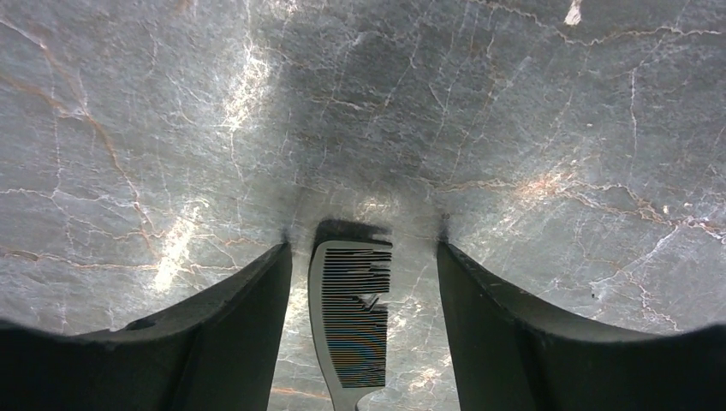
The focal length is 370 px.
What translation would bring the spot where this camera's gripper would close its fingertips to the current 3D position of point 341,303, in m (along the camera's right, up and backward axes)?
(-0.011, -0.025, -0.018)

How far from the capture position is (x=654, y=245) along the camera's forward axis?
0.482 feet

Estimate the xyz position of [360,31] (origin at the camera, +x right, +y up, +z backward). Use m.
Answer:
(-0.002, 0.049, -0.103)

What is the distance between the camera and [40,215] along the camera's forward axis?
0.143 metres

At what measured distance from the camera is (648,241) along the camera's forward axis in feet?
0.479

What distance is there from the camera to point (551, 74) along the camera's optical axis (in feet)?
0.359

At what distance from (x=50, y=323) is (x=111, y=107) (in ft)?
0.437

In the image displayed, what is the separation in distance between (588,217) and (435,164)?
64mm

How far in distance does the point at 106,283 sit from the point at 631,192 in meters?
0.218

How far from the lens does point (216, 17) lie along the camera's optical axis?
10.2 centimetres

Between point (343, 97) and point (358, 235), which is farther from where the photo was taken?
point (358, 235)

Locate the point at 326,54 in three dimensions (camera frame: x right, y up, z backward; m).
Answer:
(-0.012, 0.044, -0.107)

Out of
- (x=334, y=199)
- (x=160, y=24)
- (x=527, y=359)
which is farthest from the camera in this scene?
(x=334, y=199)

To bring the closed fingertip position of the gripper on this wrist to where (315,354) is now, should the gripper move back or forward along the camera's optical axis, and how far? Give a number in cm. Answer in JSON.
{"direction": "forward", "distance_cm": 4.3}

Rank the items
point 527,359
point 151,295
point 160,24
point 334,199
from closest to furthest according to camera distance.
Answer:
point 527,359
point 160,24
point 334,199
point 151,295

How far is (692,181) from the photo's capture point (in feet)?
0.426

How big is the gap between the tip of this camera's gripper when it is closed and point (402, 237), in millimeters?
17

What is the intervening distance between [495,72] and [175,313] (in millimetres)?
106

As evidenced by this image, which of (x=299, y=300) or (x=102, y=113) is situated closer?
(x=102, y=113)

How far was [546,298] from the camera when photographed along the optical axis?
0.166 metres

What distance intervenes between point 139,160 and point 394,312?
0.121 metres

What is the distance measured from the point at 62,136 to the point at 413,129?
4.62 inches

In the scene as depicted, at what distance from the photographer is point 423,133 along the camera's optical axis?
0.121 metres

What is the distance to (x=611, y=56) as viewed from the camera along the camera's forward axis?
4.18 inches

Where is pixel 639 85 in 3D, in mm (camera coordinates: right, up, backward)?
(81, 37, -111)

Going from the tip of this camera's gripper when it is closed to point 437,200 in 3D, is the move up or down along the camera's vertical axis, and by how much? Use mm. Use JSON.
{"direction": "up", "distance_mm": 21}

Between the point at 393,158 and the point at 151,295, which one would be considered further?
the point at 151,295
